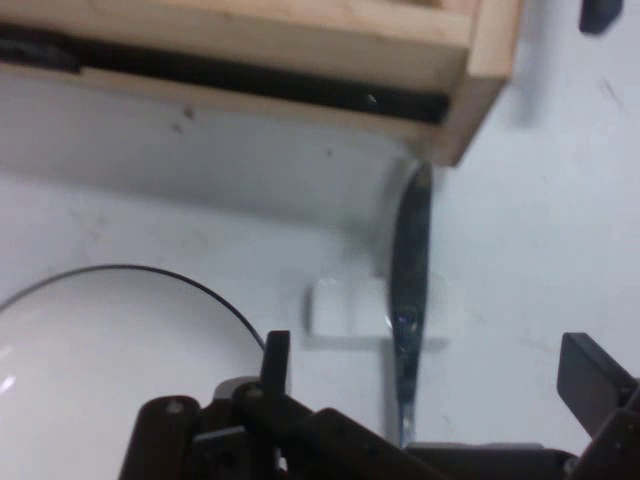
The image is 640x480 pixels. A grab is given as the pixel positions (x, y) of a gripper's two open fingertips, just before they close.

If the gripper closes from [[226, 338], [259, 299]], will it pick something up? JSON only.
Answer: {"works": true}

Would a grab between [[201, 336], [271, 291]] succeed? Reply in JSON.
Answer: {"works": true}

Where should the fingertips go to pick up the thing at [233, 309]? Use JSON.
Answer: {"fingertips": [[213, 326], [244, 287]]}

